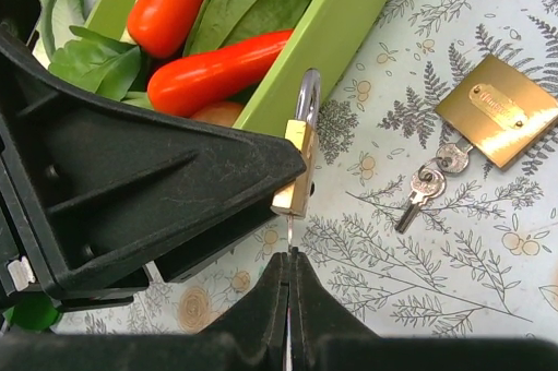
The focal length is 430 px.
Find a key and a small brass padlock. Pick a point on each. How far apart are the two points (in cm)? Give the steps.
Key: at (428, 181), depth ≈ 26.6 cm
Small brass padlock: at (498, 109), depth ≈ 23.9 cm
Gap across the image ≈ 5.0 cm
Depth gap = 26.6 − 23.9 = 2.7 cm
Straight-line distance = √(gap across the image² + depth gap²) = √(5.0² + 2.7²) = 5.7 cm
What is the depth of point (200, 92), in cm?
31.9
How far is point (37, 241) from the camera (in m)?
0.124
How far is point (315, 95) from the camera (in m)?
0.158
